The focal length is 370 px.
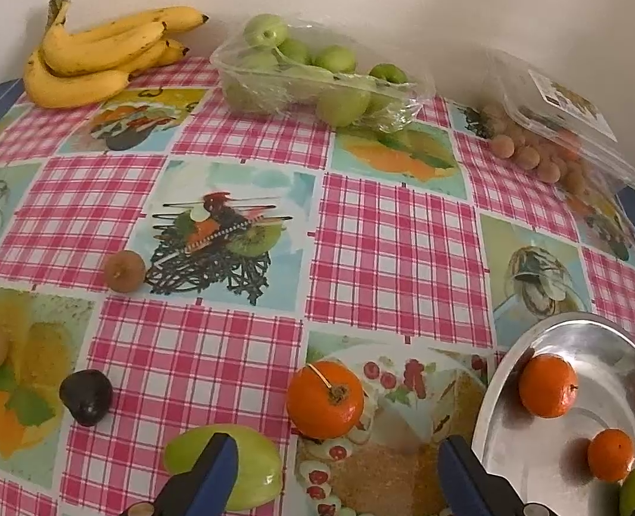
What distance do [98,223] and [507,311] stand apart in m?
0.292

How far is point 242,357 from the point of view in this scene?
18.5cm

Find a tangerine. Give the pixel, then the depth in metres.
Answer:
(326, 399), 0.149 metres

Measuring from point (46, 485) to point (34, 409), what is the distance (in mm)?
44

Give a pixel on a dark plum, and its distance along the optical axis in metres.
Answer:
(86, 397), 0.143 metres

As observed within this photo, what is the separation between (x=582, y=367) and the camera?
8.13 inches

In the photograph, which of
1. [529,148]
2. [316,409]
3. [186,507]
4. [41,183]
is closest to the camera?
[186,507]

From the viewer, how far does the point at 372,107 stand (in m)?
0.282

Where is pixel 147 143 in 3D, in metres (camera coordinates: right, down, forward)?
(-0.140, -0.102, 0.273)

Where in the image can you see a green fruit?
(245, 479)

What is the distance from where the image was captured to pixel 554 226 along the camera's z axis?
0.289 metres

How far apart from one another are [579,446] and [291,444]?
0.644ft

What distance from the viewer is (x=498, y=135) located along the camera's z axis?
0.333 metres

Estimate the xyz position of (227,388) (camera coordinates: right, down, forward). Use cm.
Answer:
(-4.7, 6.6, 17.5)

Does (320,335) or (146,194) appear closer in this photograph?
(320,335)

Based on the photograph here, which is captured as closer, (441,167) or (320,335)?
(320,335)

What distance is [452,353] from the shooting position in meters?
0.203

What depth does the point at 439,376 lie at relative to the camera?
194mm

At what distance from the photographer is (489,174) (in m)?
0.314

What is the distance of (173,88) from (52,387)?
30.5 centimetres
